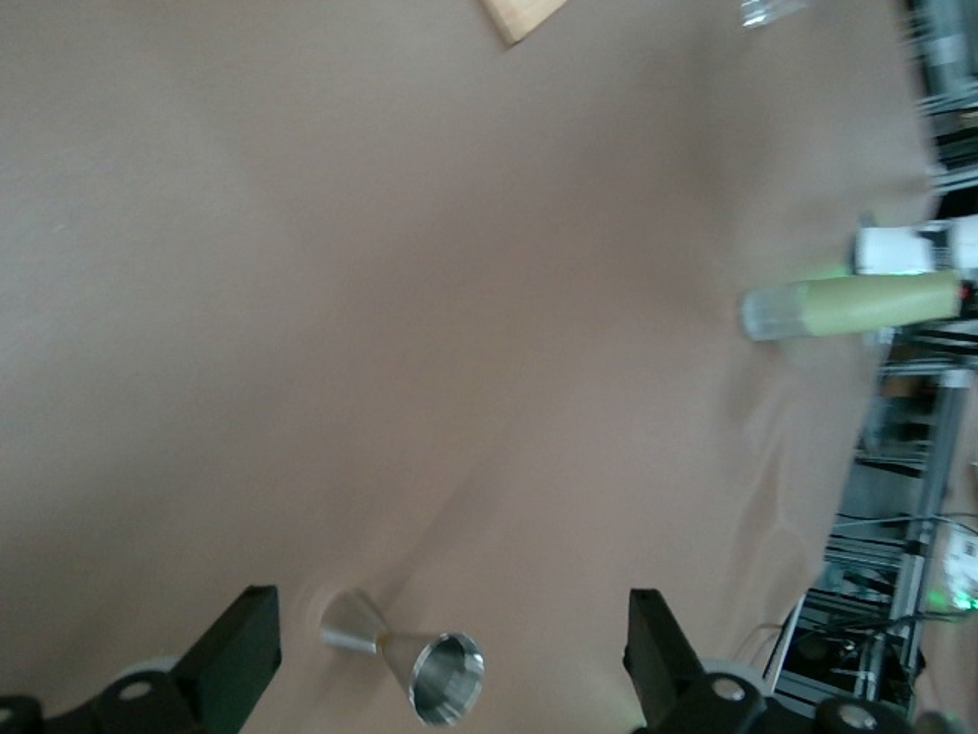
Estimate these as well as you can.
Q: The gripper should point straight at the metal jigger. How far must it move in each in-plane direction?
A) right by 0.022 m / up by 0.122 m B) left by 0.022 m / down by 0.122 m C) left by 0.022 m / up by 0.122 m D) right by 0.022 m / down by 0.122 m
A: B) left by 0.022 m / down by 0.122 m
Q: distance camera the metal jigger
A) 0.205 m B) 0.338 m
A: B) 0.338 m
